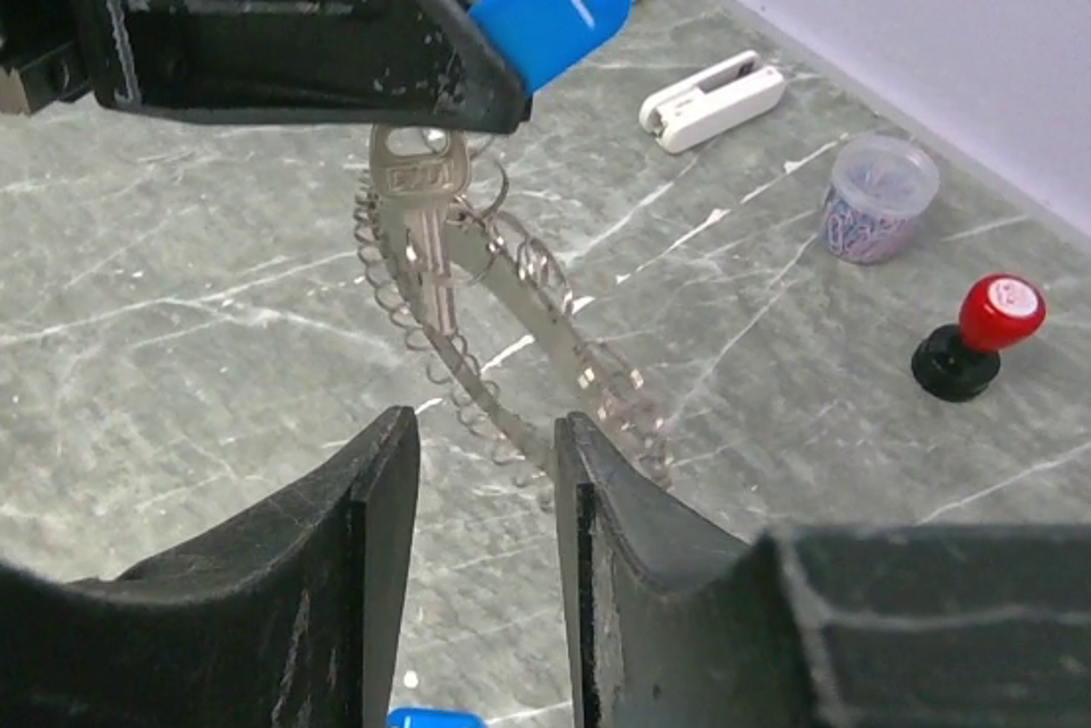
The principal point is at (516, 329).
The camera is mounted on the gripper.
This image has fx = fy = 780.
Q1. Locate the white clip in 3D relative to the camera. Output x, y, z in metres, where the axes are x right, y down, z forward.
A1. (0.143, -0.161, 0.535)

Q2. Measured from the camera, what are the coordinates of the small blue key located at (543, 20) along x right, y down, z forward? Please use metres.
A2. (0.006, -0.064, 0.160)

